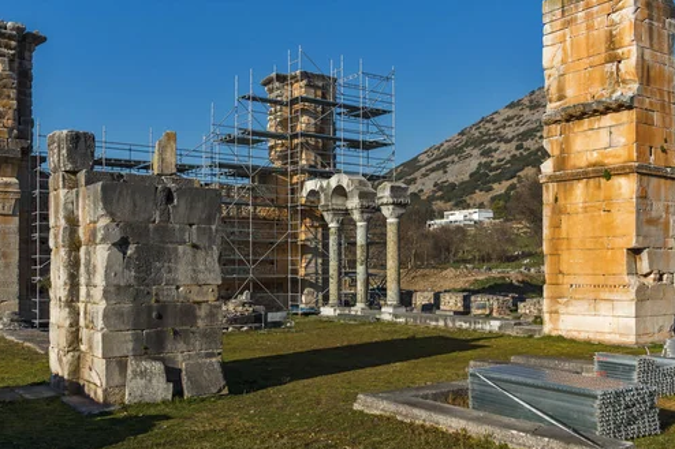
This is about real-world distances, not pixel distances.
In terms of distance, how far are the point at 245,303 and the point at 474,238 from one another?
104 feet

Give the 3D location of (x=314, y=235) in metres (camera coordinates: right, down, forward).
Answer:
(-0.83, 0.40, 26.23)

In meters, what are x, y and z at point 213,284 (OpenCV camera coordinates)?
(-1.60, 0.78, 9.19)

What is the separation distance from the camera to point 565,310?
1456 centimetres

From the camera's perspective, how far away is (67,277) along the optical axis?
9.21m

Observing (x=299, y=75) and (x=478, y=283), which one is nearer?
(x=299, y=75)

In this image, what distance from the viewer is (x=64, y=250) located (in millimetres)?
9187

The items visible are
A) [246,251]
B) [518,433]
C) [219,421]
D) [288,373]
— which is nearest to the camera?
[518,433]

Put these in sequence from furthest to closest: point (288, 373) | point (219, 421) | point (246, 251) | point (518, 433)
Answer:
1. point (246, 251)
2. point (288, 373)
3. point (219, 421)
4. point (518, 433)

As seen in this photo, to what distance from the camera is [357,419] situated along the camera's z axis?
738cm

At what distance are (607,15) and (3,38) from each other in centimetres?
1433

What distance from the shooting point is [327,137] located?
25831mm

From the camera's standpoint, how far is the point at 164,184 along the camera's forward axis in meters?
9.04

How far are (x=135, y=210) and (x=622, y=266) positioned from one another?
9255mm

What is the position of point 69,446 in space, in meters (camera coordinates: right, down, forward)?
(-2.44, 2.02, 6.46)

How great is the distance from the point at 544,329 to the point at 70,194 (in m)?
10.1

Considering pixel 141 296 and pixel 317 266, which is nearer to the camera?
pixel 141 296

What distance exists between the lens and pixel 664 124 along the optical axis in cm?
1400

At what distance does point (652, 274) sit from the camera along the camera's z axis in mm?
13540

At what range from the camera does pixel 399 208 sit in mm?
21465

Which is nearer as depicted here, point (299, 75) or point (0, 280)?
point (0, 280)

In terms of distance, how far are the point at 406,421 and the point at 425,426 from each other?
0.32m

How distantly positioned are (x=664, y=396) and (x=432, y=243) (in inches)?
1636
